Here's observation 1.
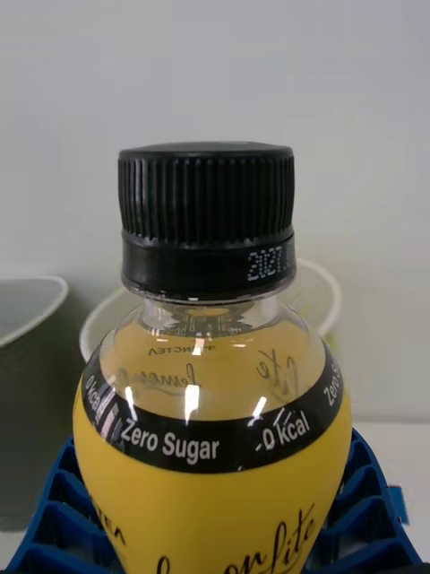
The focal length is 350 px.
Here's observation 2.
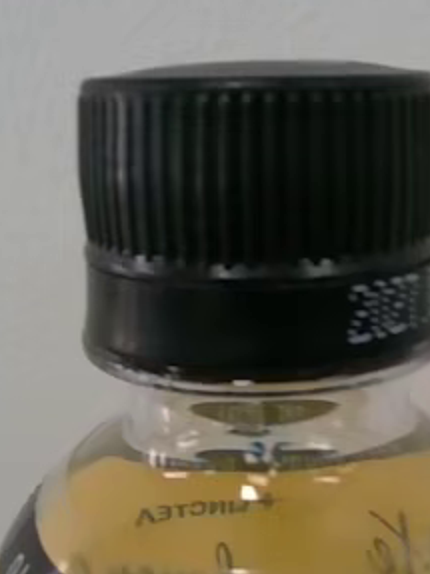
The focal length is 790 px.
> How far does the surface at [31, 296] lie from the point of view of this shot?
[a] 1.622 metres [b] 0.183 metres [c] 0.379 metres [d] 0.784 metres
b
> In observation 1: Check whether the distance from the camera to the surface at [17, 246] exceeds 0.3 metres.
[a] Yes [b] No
a
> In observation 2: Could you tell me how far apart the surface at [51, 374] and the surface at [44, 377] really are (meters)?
0.002 metres.
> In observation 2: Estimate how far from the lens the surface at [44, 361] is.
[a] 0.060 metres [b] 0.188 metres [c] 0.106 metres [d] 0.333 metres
b
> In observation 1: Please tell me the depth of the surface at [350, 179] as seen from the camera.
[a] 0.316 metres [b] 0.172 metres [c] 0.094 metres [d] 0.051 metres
a
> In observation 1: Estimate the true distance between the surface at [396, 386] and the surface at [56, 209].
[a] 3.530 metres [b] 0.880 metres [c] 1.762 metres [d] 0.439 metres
d
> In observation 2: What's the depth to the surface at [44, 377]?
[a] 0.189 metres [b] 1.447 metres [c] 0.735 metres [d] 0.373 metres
a
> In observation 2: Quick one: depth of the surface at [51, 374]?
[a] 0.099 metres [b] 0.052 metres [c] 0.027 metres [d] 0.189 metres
d
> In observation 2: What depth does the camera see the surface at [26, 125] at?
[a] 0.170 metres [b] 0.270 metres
a
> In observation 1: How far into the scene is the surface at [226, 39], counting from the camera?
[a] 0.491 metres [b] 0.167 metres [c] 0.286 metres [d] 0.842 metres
c
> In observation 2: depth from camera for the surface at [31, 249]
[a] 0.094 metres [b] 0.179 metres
b
